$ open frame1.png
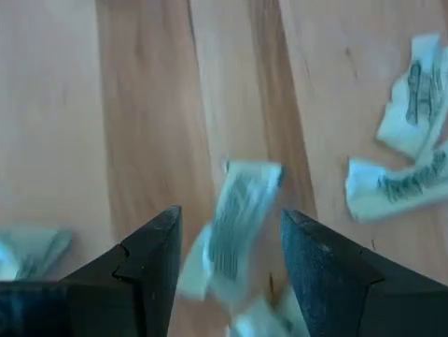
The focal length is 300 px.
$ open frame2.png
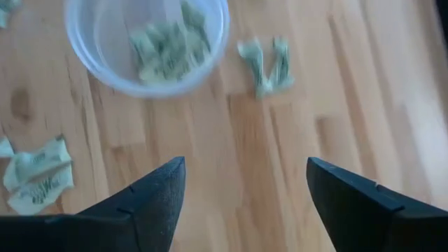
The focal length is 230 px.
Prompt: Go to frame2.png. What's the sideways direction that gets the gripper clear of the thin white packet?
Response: right

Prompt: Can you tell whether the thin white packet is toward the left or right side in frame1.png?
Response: right

